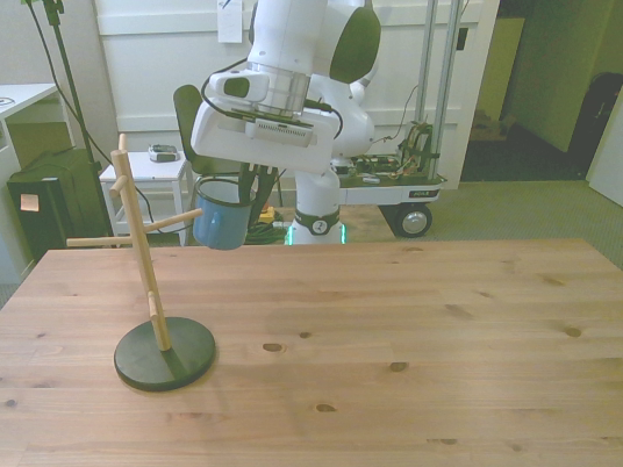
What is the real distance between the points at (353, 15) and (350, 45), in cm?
4.1
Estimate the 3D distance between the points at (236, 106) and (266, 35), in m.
0.089
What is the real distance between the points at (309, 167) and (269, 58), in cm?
15.8
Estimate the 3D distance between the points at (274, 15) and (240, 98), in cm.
10.0
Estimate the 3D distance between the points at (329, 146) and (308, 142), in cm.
3.2
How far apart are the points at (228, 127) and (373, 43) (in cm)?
23.0
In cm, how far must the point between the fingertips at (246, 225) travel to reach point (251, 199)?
4.7
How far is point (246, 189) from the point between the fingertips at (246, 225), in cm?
6.1
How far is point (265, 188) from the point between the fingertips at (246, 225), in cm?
6.6
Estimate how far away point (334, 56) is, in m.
0.615
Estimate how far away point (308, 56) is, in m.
0.560
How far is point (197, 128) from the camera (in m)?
0.587
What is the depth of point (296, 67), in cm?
55.5
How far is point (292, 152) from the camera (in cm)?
62.9
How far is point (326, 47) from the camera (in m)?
0.610
